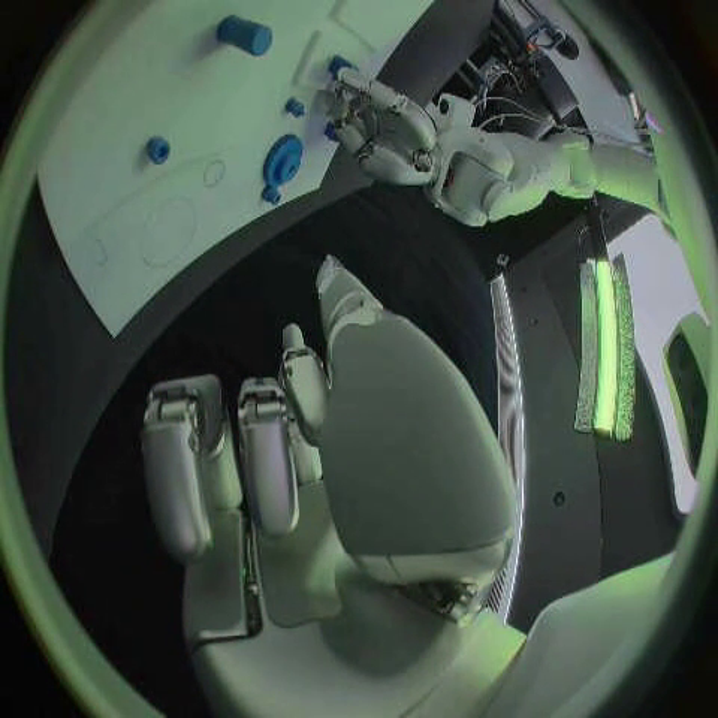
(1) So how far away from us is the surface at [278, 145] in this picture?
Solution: Approx. 18.1cm
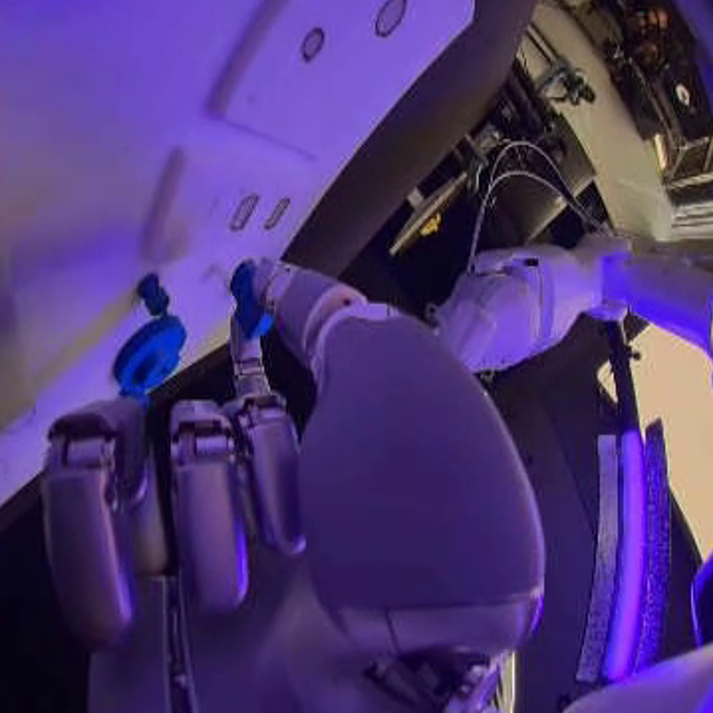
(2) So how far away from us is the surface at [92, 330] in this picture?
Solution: Approx. 10.0cm
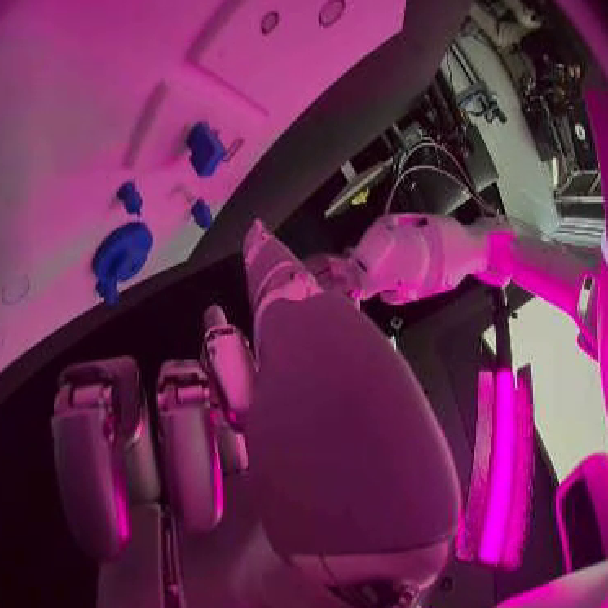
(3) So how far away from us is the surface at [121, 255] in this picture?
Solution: Approx. 15.4cm
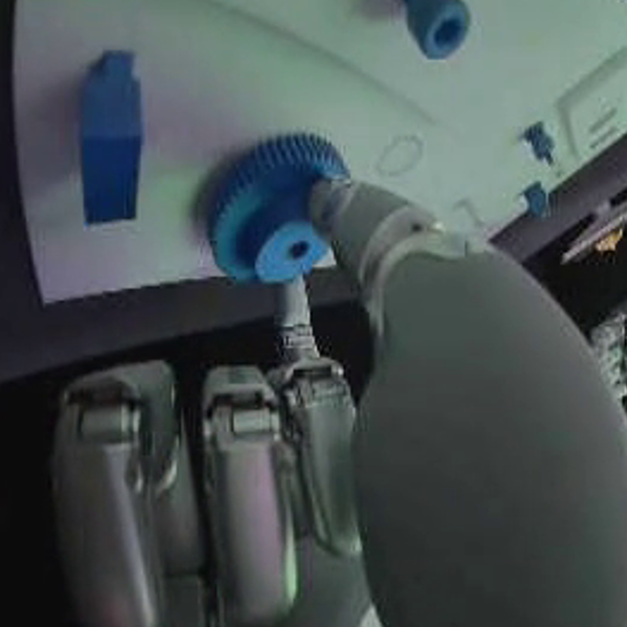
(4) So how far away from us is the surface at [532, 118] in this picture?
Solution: Approx. 14.6cm
